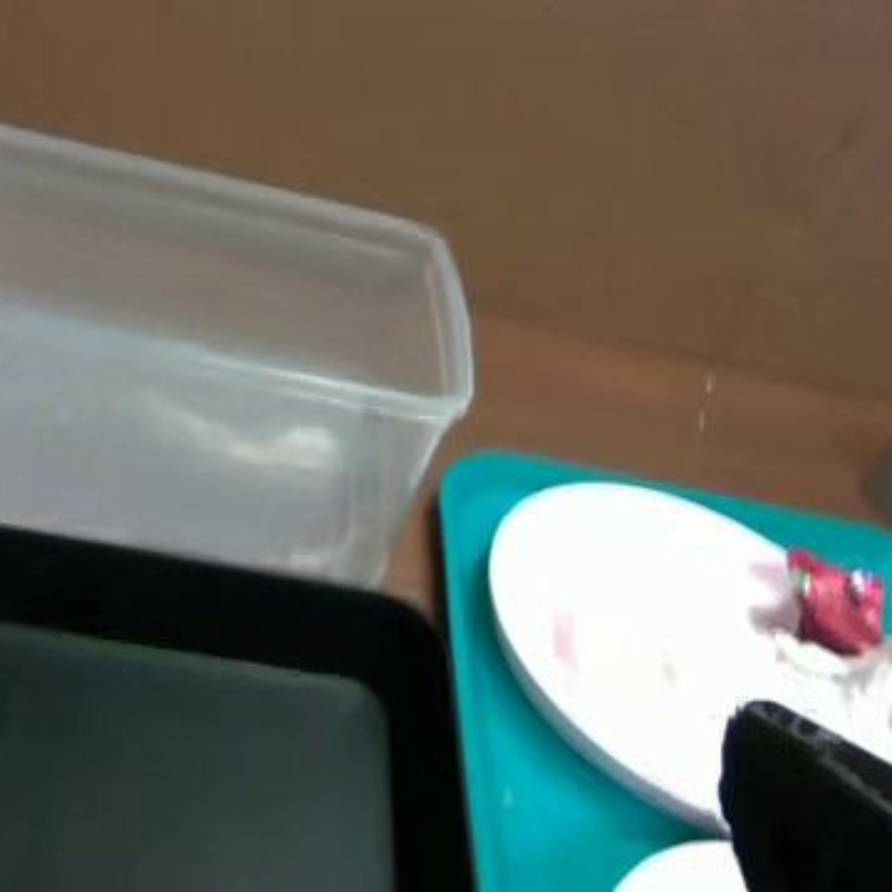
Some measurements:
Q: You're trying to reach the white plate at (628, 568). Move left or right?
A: Right.
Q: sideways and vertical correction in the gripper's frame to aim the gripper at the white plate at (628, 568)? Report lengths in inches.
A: Right by 5.4 in, down by 6.0 in.
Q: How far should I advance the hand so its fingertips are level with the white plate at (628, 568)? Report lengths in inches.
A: Roughly 10.0 in.
